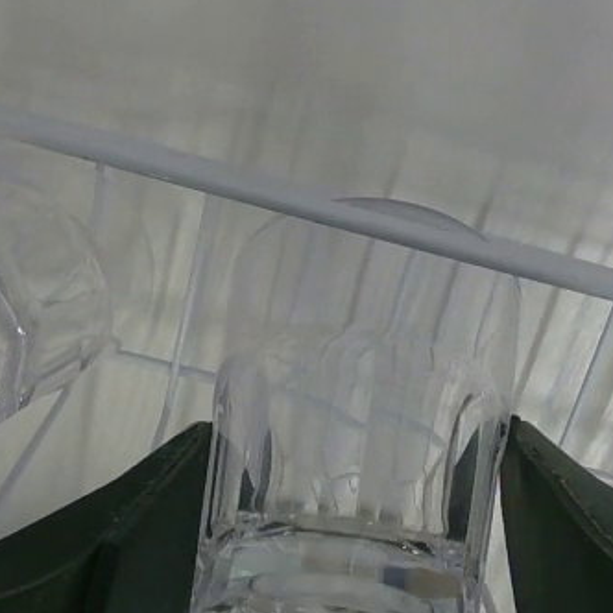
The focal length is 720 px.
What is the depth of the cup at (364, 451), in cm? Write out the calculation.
True size ≈ 5.2 cm
Opposite edges: (215, 429), (496, 471)
Size in the image = √((496 - 215)² + (471 - 429)²) = 284 px
Depth = focal length · true size / size in the image = 720 · 5.2 / 284 = 13.2 cm
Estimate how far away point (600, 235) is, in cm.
22.0
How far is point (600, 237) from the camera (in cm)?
22.0
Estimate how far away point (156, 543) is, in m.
0.100
